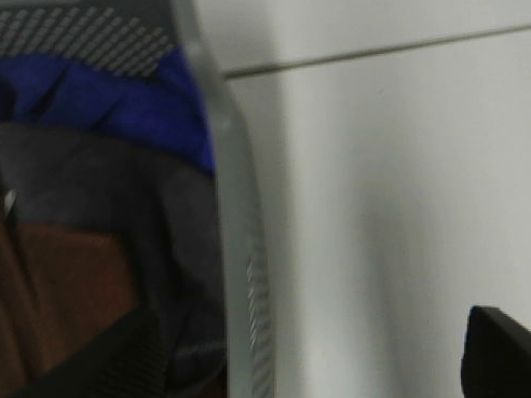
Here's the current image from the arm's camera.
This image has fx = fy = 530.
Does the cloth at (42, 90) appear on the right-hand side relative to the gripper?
no
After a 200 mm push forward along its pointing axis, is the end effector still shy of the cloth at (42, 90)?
yes
